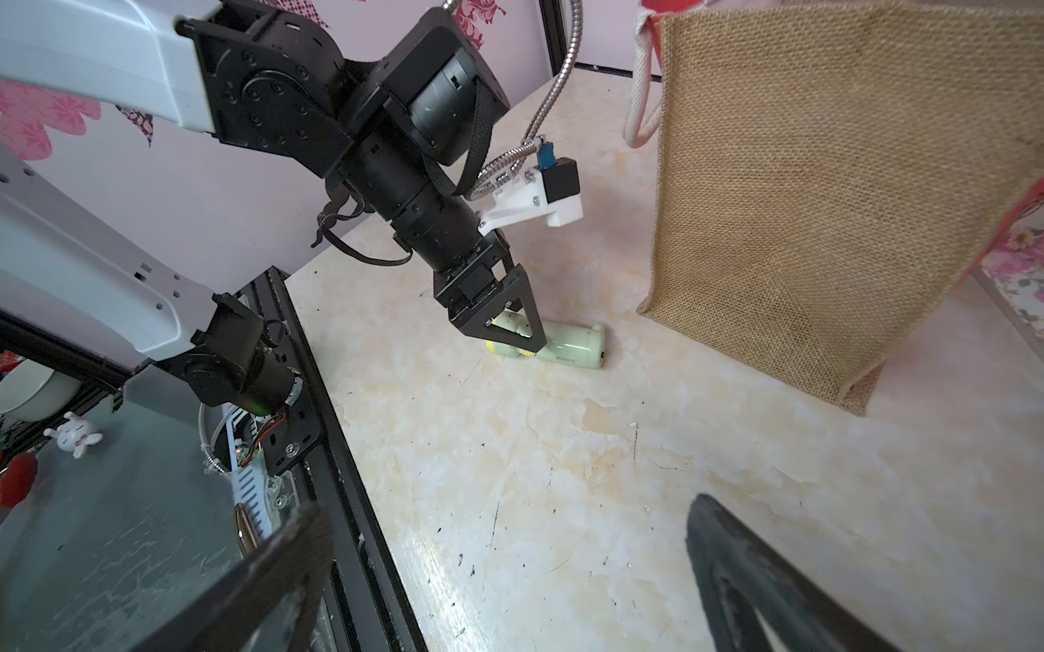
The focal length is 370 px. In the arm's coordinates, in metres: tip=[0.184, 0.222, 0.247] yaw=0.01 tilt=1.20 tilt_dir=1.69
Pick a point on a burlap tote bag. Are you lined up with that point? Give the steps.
Burlap tote bag: at (853, 127)
Where the gripper would land if lowered vertically: (603, 611)
Offset right in the image ≈ 0.178 m
Offset up in the image ≈ 0.169 m
Image right, in the arm's axes = (cos(yaw), sin(yaw)) = (cos(0.01), sin(0.01)) = (1.000, 0.010)
Image up, in the arm's axes = (-sin(yaw), cos(yaw)) = (-0.010, 1.000)
Move = offset right · image right + offset up · image up = 0.178 · (1.000, 0.010) + 0.169 · (-0.010, 1.000) = (0.176, 0.171) m
New position = tip + move = (0.184, 0.222) + (0.176, 0.171) = (0.360, 0.393) m
Distance to move = √(0.176² + 0.171²) = 0.245 m
Lined up (within 0.02 m)? 0.245 ≥ 0.02, so no
